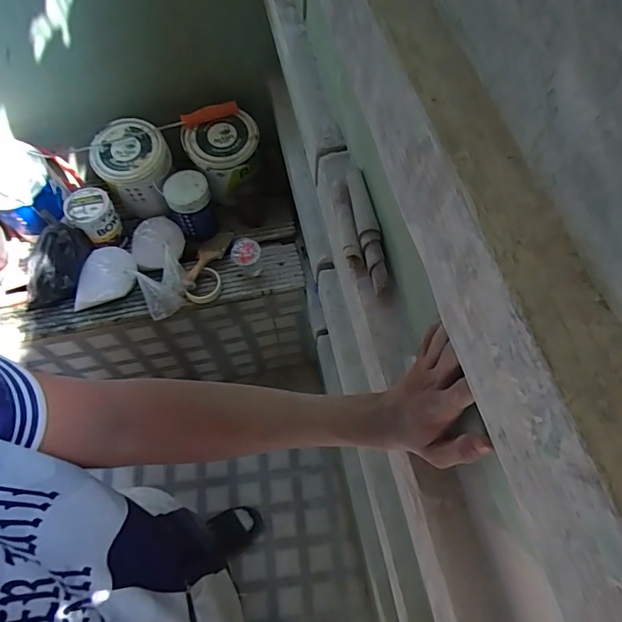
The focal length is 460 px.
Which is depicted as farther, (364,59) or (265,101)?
(265,101)

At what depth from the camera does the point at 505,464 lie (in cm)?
23.4

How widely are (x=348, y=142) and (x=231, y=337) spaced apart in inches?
32.01

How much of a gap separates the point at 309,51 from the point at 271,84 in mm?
487

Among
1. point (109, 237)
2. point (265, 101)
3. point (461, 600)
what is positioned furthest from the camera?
point (265, 101)

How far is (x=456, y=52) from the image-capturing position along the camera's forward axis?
0.880ft

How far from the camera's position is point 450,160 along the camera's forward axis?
0.244 meters

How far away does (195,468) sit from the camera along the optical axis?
1.467 metres

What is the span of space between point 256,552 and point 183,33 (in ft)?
4.651

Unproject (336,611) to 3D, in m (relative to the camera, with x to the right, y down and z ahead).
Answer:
(0.074, 0.861, 1.320)

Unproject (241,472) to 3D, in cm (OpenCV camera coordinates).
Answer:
(-22.3, 51.5, 147.0)

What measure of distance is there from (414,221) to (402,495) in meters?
0.297

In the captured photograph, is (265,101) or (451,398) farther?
(265,101)

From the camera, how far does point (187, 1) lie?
0.984 m

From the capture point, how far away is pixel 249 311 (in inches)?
48.42

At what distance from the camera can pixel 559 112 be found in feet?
0.689

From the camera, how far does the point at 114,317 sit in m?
1.119

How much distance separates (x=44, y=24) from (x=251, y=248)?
1.970 ft

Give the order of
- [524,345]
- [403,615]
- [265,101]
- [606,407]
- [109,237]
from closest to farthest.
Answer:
[606,407] < [524,345] < [403,615] < [109,237] < [265,101]

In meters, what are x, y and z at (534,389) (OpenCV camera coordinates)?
(0.096, 0.034, 0.198)

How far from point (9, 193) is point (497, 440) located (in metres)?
1.160

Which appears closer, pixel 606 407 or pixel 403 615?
pixel 606 407

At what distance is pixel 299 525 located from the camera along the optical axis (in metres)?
1.406
